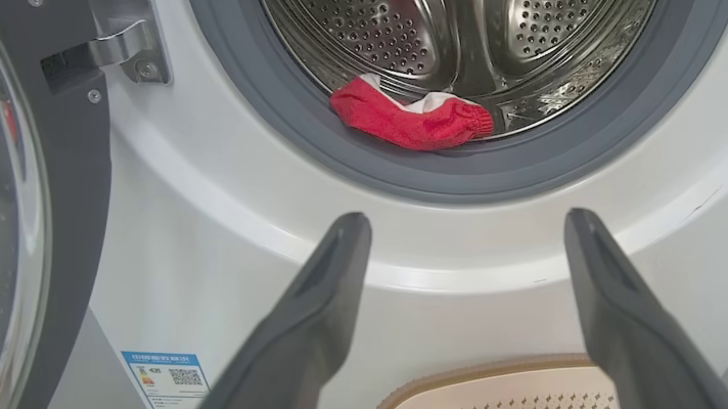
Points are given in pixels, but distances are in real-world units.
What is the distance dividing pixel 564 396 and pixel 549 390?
0.020 metres

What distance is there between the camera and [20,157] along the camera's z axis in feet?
0.603

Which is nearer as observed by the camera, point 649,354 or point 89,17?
point 649,354

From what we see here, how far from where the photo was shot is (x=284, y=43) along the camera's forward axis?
14.42 inches

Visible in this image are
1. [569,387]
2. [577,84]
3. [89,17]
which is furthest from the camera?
[569,387]

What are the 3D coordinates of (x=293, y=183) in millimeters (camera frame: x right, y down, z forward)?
(-50, -15, 391)

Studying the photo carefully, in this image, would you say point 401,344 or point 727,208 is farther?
point 401,344

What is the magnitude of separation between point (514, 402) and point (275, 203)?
11.54 inches

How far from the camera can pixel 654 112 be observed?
31.7 centimetres

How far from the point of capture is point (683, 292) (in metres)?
0.396

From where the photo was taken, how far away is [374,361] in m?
0.480

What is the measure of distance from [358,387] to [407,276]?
0.504 ft

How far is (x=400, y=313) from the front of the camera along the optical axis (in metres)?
0.438

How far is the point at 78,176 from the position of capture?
0.986ft

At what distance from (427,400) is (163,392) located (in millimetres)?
263

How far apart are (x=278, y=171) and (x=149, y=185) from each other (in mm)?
86

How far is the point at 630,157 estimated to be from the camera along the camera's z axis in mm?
344

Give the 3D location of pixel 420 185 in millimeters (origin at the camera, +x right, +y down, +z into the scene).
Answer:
(44, -14, 384)

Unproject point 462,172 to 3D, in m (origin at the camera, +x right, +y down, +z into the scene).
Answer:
(0.075, -0.024, 0.377)

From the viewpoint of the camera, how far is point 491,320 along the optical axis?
17.08 inches

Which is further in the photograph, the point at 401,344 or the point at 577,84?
the point at 401,344

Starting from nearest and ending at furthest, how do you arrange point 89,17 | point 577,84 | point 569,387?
point 89,17 → point 577,84 → point 569,387

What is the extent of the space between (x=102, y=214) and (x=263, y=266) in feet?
0.411
